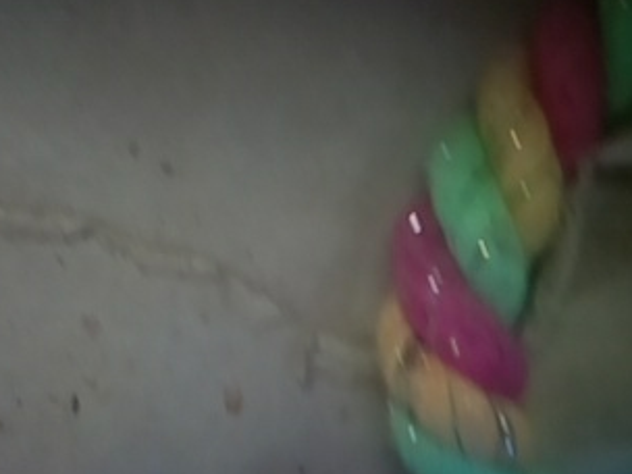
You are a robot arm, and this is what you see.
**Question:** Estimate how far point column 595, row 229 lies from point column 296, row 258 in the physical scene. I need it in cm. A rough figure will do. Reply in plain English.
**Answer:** Approximately 4 centimeters.

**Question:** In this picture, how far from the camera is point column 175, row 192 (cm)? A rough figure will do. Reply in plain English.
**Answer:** It's about 10 centimeters away.

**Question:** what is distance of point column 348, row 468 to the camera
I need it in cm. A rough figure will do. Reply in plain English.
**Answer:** I'd say 10 centimeters.

